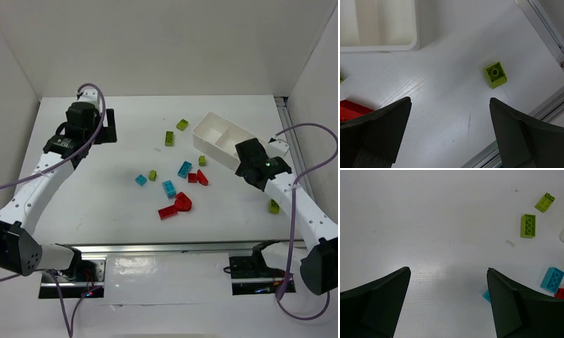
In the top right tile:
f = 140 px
the lone green brick seen at (x=495, y=74) lateral position vs fingertips:
Right: 3.3 inches
lateral move to align with the red brick seen at (x=350, y=106):
Left: 7.5 inches
forward distance from the fingertips along the tool axis to the red brick seen at (x=350, y=106):
1.9 inches
